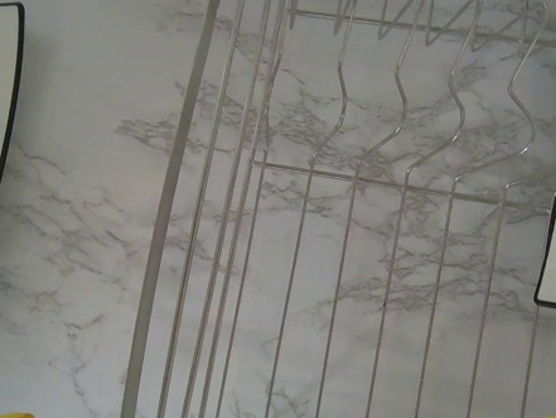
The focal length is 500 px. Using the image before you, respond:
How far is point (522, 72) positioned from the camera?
347 millimetres

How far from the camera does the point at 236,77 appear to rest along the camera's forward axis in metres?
0.370

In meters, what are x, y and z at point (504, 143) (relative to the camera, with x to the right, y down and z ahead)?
(0.154, -0.044, 0.339)

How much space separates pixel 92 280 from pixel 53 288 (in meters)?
0.030

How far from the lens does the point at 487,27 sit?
0.356 meters

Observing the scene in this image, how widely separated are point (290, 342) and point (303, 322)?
0.016 meters

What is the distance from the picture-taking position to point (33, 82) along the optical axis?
387mm

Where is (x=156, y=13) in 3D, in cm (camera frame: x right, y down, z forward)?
(-9.1, -14.7, 38.7)

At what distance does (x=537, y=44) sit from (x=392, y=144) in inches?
4.81

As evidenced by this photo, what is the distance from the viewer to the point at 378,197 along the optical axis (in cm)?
34.1

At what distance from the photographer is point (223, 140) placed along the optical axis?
0.362 metres

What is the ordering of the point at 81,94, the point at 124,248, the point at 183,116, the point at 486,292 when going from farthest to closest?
the point at 81,94 > the point at 124,248 > the point at 486,292 > the point at 183,116

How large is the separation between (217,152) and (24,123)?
0.498 feet

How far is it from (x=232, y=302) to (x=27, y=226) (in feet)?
0.538

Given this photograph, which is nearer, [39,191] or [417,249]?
[417,249]

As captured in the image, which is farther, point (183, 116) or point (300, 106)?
point (300, 106)

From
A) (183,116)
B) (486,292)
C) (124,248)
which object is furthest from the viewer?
(124,248)

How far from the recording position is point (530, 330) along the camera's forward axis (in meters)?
0.313

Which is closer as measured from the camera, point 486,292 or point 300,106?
point 486,292

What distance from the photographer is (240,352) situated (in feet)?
1.084

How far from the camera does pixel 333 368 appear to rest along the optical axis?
322mm

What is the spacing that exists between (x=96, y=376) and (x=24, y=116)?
0.202 metres

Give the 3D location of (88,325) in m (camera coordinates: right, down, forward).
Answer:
(-0.134, 0.082, 0.346)
